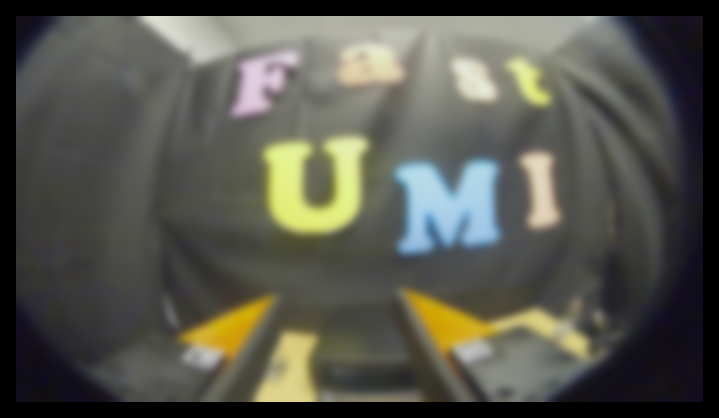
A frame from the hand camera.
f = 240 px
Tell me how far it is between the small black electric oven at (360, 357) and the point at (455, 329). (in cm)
38.5 centimetres.
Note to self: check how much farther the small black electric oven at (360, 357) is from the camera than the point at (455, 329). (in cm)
27.8 centimetres.
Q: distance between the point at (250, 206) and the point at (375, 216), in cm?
40.8 centimetres.
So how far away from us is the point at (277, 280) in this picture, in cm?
70.0 centimetres.
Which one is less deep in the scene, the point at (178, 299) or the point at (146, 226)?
The point at (146, 226).
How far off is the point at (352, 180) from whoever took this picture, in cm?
70.8 centimetres.
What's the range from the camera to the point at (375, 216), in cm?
70.6 centimetres.
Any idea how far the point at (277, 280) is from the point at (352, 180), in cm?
43.9 centimetres.
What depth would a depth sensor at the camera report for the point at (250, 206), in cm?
71.1 centimetres.
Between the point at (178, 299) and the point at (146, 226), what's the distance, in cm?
40.4 centimetres.
